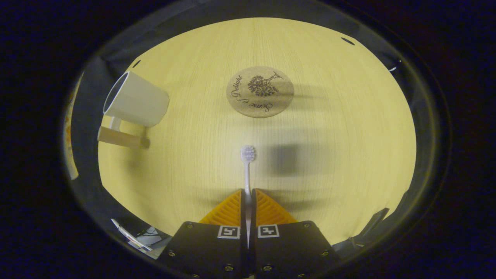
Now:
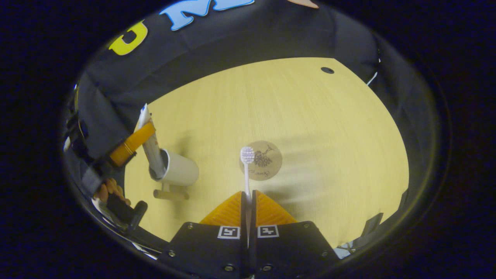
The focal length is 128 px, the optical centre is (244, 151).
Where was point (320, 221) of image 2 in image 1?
[335, 196]
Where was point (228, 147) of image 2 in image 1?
[216, 72]
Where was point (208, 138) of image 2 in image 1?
[192, 66]
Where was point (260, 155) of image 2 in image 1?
[261, 81]
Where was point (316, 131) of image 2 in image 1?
[338, 76]
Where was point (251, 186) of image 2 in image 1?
[239, 123]
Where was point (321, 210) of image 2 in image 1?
[340, 179]
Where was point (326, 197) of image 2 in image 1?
[348, 161]
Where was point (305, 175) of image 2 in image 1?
[324, 120]
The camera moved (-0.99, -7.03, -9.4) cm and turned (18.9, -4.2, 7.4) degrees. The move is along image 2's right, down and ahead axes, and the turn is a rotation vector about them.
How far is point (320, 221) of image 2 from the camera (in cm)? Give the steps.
Same point in image 1: (335, 196)
Lens distortion: too large to triangulate
Depth ~ 19.3 cm
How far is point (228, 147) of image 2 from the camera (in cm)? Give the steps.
Same point in image 1: (216, 72)
Lens distortion: too large to triangulate
Depth ~ 31.8 cm
